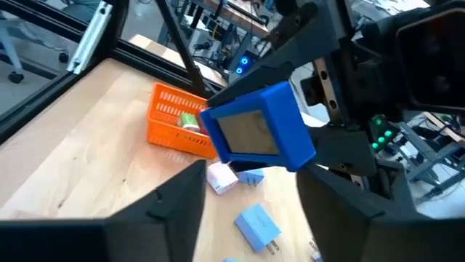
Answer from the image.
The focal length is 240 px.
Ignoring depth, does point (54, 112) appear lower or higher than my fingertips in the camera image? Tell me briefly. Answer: Point (54, 112) is higher in the camera image.
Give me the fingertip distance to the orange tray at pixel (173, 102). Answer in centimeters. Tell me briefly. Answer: 37.8 centimetres from the fingertips.
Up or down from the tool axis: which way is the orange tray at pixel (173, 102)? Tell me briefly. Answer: Go down.
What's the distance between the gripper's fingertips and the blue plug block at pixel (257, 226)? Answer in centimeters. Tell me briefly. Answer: 26.3 centimetres away.
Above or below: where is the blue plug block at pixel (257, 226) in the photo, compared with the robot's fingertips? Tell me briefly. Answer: The blue plug block at pixel (257, 226) appears below the robot's fingertips in the photo.
